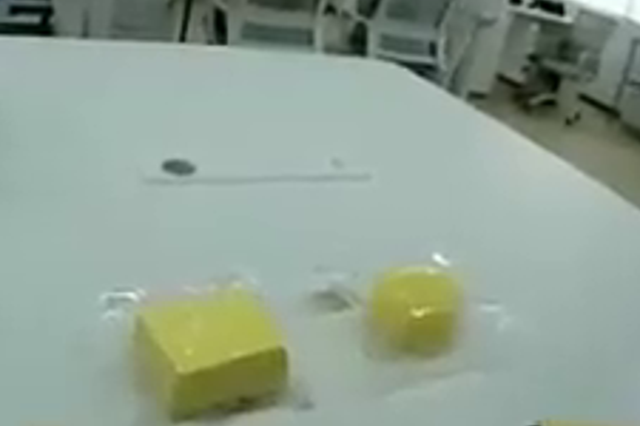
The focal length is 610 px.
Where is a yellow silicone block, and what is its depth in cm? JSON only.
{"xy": [209, 350], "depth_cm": 37.2}
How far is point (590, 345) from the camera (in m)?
0.515
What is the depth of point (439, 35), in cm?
335.7
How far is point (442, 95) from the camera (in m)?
1.272
